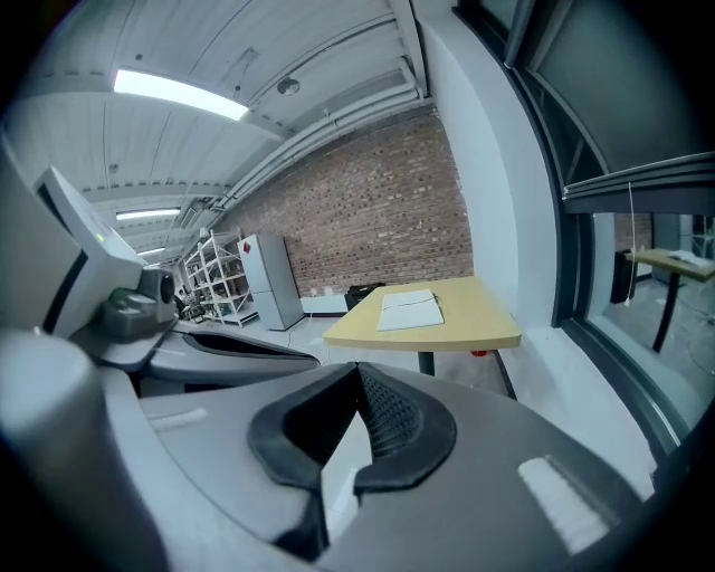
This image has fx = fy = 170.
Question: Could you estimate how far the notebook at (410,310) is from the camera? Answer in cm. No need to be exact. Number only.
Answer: 273

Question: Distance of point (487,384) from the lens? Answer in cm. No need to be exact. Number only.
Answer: 375

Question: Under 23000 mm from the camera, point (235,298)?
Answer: Yes.

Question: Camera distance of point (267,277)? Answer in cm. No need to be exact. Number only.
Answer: 1051

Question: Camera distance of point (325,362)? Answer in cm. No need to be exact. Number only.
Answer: 704

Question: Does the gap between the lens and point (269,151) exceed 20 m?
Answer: No.

